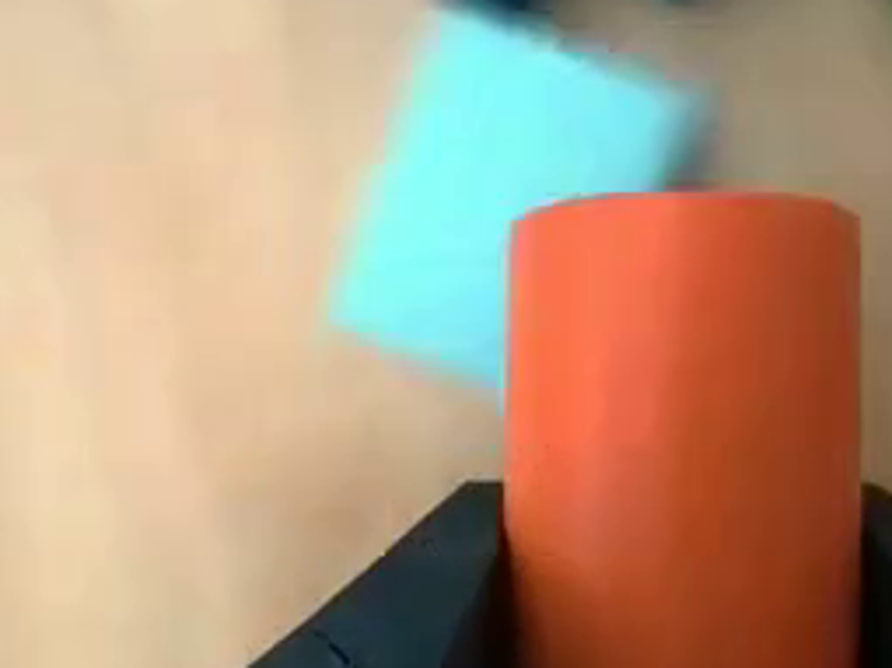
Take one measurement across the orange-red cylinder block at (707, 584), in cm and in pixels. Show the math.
Actual size ~ 2.6 cm
Edge pixels: (512, 584), (858, 584)
Size in pixels = 858 - 512 = 346 px
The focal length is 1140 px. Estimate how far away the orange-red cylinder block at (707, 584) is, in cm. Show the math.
Distance from the camera = focal length * actual size / size in pixels = 1140 * 2.6 / 346 = 8.6 cm
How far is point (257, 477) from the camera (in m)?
0.139
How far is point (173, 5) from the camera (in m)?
0.140
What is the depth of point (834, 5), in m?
0.133
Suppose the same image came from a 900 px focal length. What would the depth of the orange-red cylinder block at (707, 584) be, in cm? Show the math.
Distance from the camera = focal length * actual size / size in pixels = 900 * 2.6 / 346 = 6.8 cm
